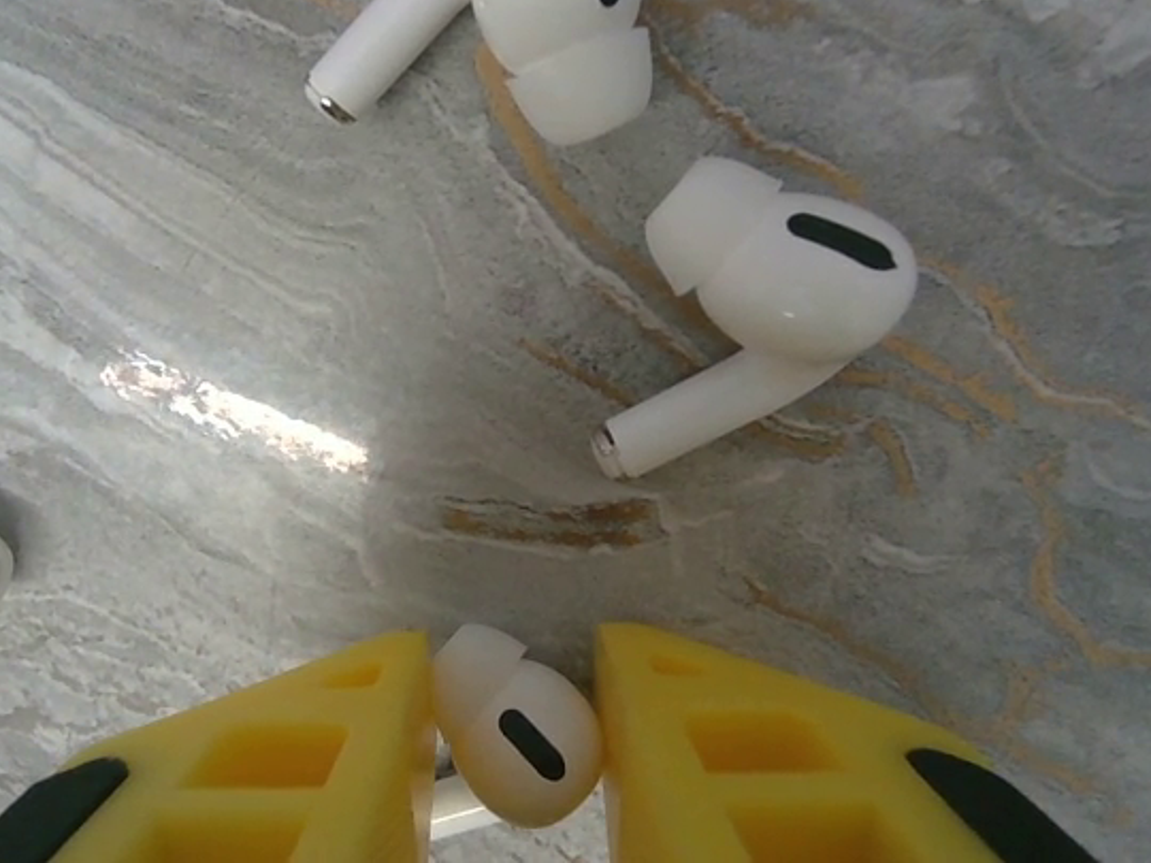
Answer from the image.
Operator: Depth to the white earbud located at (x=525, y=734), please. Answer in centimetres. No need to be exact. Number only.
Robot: 8
